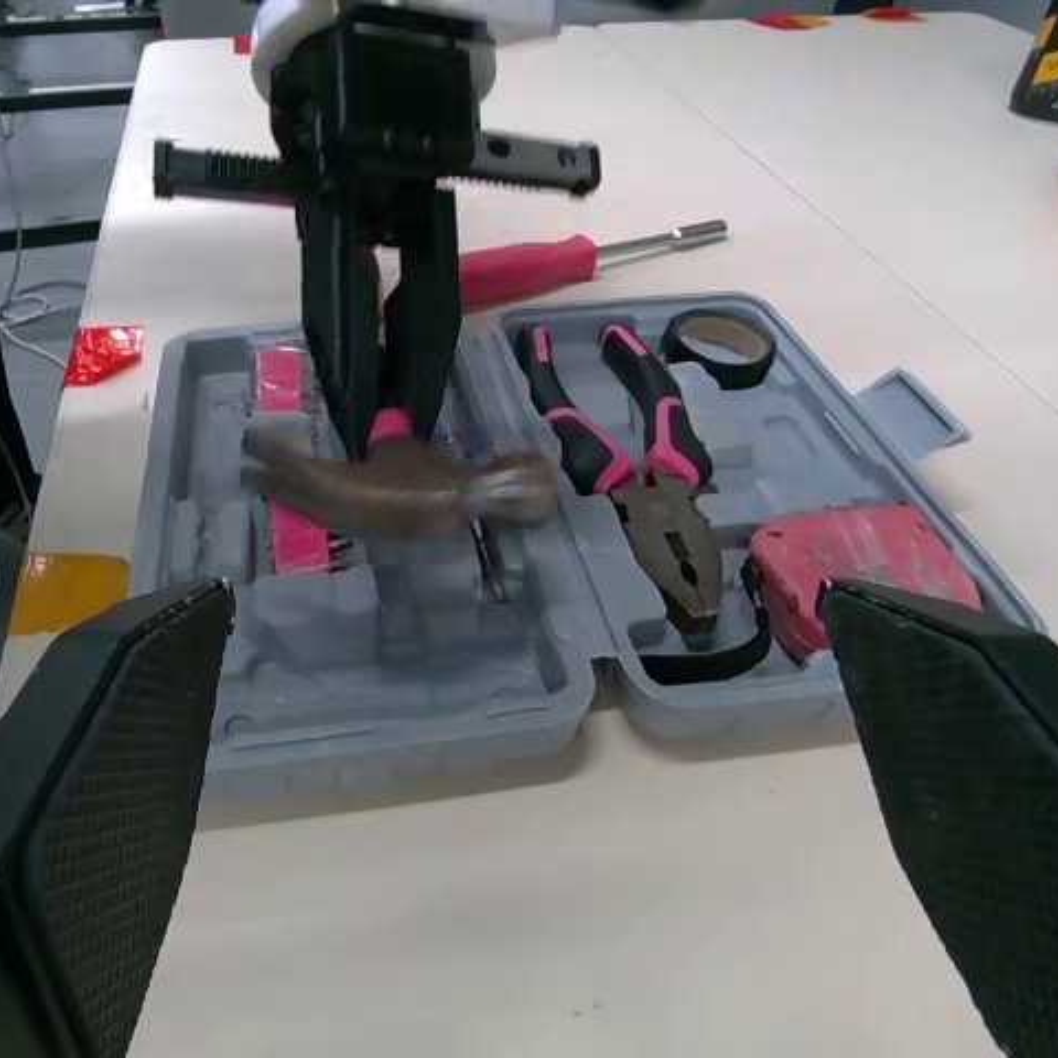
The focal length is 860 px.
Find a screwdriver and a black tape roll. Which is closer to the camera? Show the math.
Screwdriver: at (508, 274), depth: about 39.1 cm
Black tape roll: at (695, 329), depth: about 35.4 cm
Comparison: 35.4 < 39.1
Closer to the camera: black tape roll
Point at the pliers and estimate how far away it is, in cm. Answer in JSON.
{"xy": [664, 527], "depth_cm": 26.4}
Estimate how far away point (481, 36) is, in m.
0.194
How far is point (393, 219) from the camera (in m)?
0.229
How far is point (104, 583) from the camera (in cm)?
26.5
